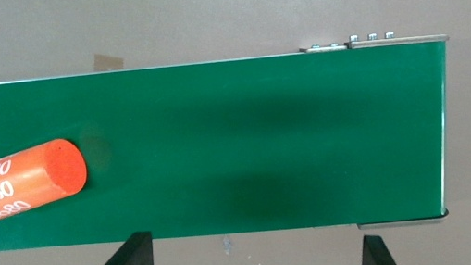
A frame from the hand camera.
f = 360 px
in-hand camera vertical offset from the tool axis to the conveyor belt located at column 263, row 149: up 1.5 centimetres
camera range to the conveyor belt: 29.4 centimetres
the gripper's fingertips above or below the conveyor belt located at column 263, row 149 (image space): below
